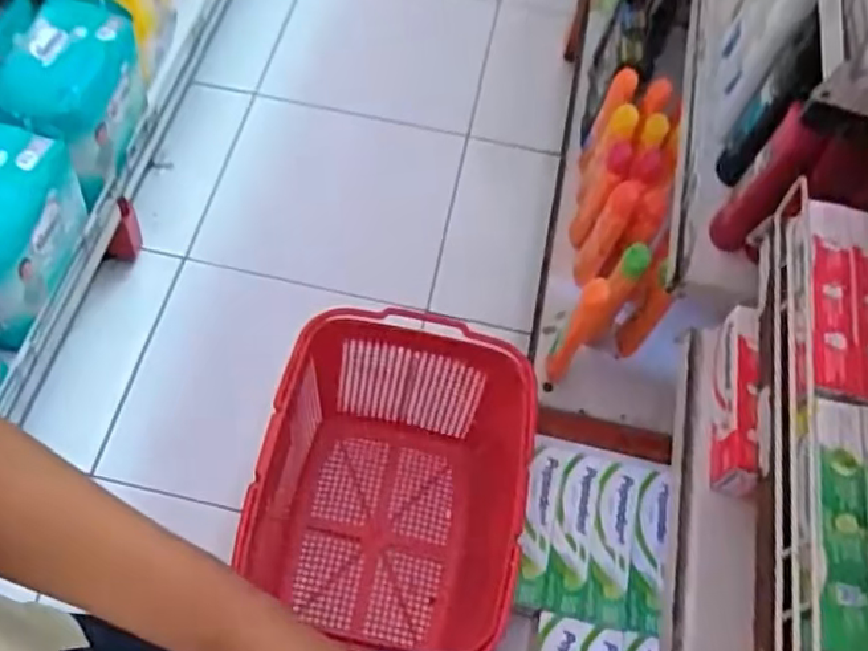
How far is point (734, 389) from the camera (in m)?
0.673
